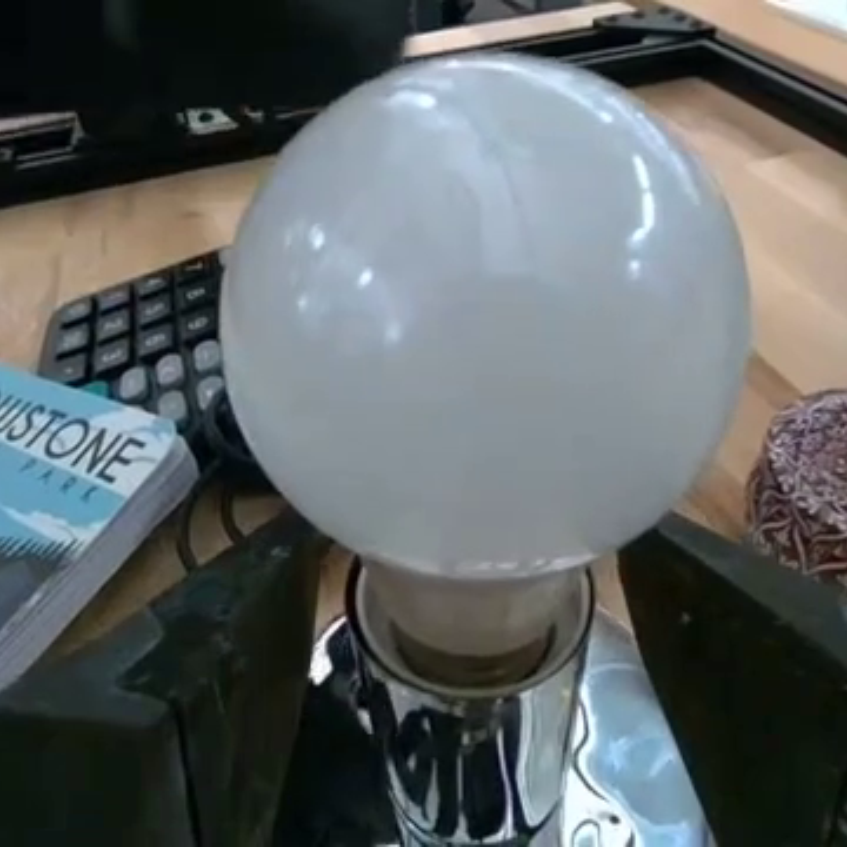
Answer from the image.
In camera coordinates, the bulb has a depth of 6.4 cm.
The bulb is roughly 5.1 cm across.
